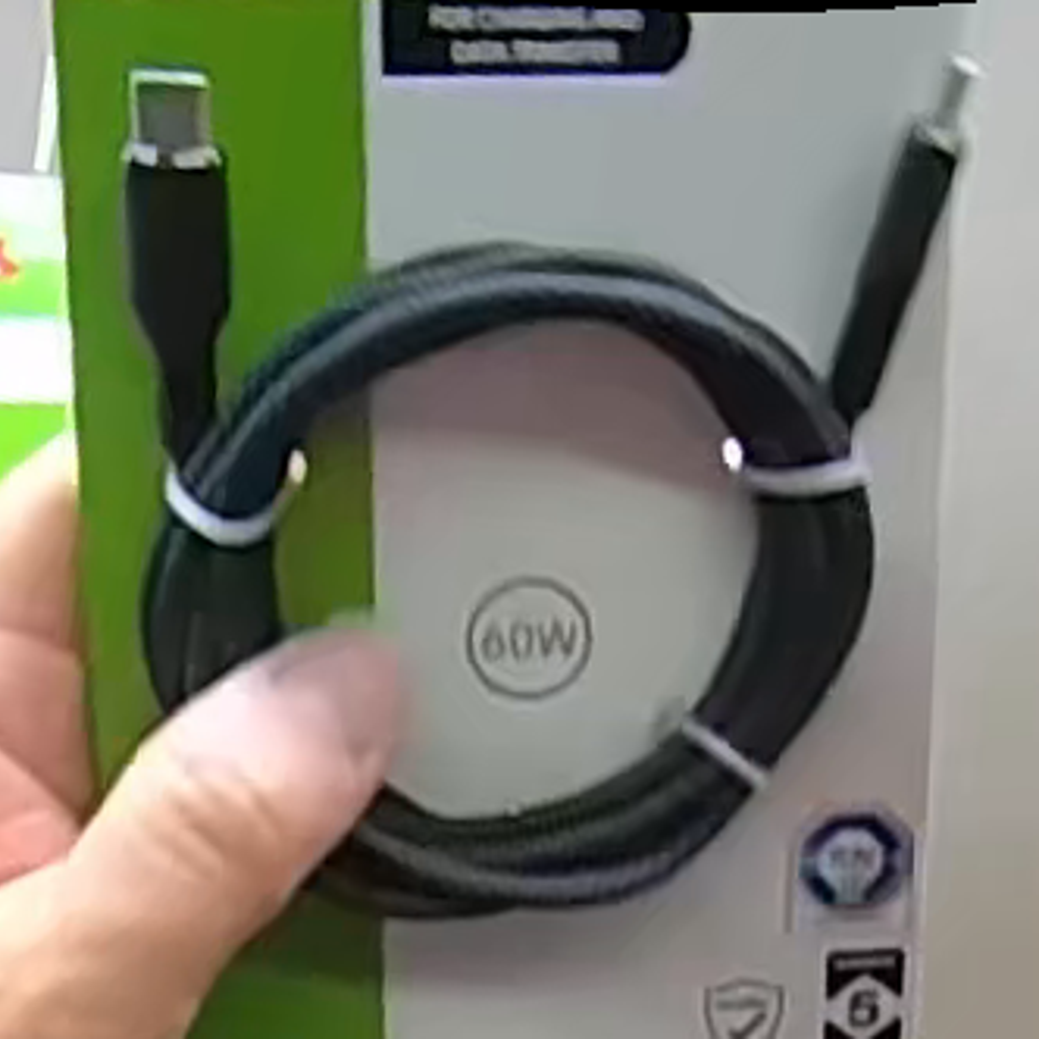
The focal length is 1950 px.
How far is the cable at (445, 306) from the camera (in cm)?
21.6
